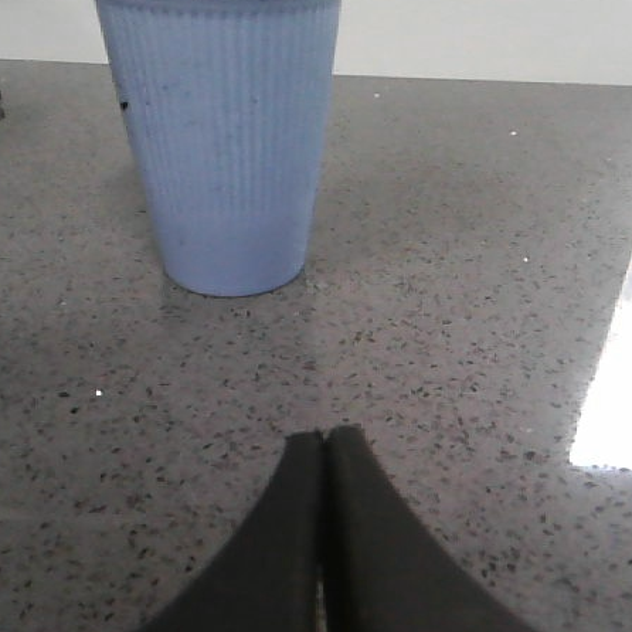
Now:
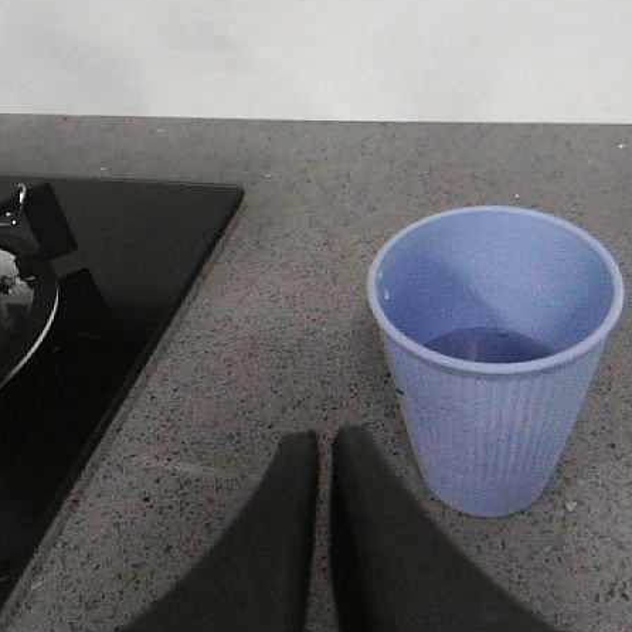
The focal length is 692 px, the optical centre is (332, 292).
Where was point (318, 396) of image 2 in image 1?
[58, 226]
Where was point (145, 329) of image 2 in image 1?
out of view
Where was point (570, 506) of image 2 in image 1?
[321, 286]
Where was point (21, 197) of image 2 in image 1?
out of view
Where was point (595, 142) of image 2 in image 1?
[364, 81]
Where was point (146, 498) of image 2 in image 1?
out of view
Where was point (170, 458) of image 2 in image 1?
out of view
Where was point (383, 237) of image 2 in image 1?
hidden
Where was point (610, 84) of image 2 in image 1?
[375, 36]
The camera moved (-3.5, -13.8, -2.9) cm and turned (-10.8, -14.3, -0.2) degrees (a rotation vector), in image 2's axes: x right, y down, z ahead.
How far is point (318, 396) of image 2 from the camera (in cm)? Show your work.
Same point in image 1: (58, 226)
Lens distortion: small
Without the rotation = (58, 226) rotated by (10.8, 14.3, 0.2) degrees = (238, 98)
Disparity in y = 98 − 396 = -298 px
Pixels from centre = 98 − 292 = -194 px
Depth = (focal length × move down − pixels from centre × move ahead) / disparity = (692 × (-13.8) − (-194) × (-2.9)) / (-298) = (-9549.6 − 562.6) / (-298) = -10112.2 / (-298) = 33.9 cm
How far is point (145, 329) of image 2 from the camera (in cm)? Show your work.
Same point in image 1: out of view, so can't triangulate
Depth ≈ 38.1 cm
